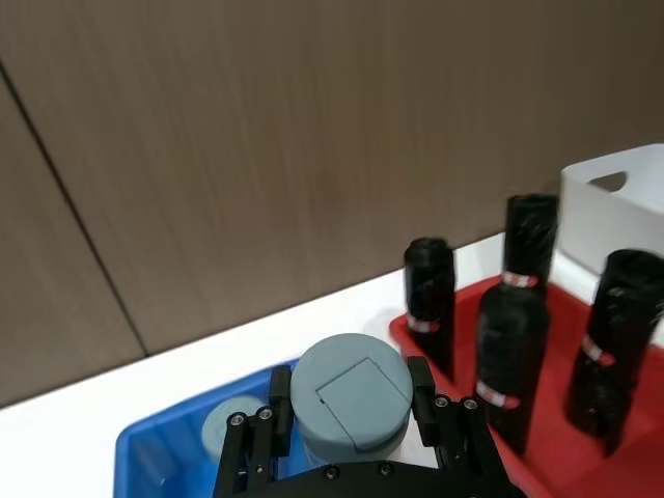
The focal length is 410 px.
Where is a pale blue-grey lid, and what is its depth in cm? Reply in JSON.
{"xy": [351, 386], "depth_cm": 16.7}
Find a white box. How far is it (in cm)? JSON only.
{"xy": [603, 222], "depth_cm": 48.6}
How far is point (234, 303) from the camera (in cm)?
50.9
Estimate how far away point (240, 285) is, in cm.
50.1
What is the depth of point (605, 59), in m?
0.57
